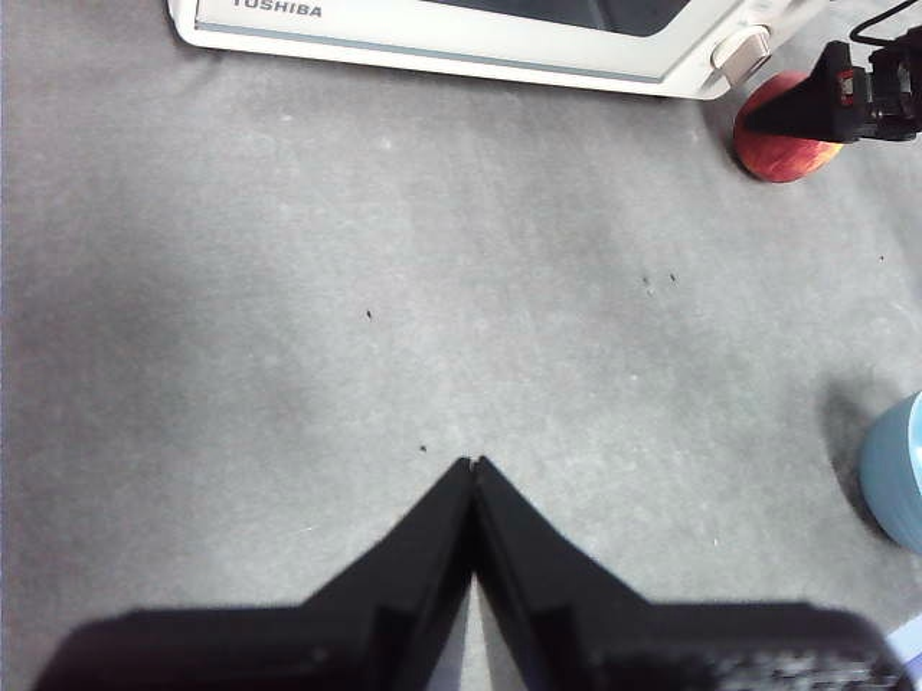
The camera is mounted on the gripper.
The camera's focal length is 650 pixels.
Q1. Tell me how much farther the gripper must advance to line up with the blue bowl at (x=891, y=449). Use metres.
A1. approximately 0.246 metres

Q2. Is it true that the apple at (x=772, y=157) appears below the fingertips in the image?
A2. no

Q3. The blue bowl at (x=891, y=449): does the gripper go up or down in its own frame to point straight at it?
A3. down

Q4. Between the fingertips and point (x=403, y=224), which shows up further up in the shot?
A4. point (x=403, y=224)

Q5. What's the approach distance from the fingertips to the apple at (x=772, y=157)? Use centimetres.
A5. approximately 38.5 centimetres

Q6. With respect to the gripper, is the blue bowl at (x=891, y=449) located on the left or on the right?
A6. right

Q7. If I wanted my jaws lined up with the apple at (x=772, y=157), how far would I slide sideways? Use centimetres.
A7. right 22.0 centimetres

